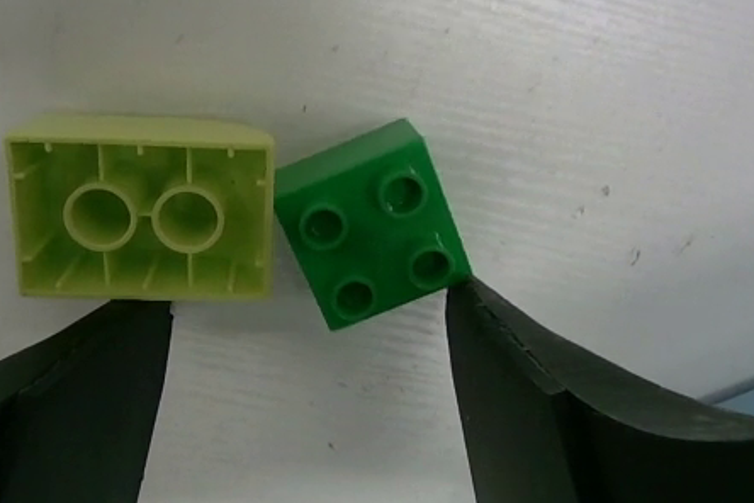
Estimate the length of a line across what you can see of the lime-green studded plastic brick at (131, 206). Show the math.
True size ≈ 4.5 cm
Edge pixels: (12, 204), (271, 210)
Apparent size = sqrt((271 - 12)^2 + (210 - 204)^2) = 259 px
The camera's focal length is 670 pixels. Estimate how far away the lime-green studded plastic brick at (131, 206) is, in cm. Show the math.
Distance = focal length * true size / apparent size = 670 * 4.5 / 259 = 11.6 cm
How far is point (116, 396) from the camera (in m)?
0.11
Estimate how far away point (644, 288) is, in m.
0.16
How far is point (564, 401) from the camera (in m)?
0.08
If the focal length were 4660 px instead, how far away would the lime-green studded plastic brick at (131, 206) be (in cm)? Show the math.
Distance = focal length * true size / apparent size = 4660 * 4.5 / 259 = 81.0 cm
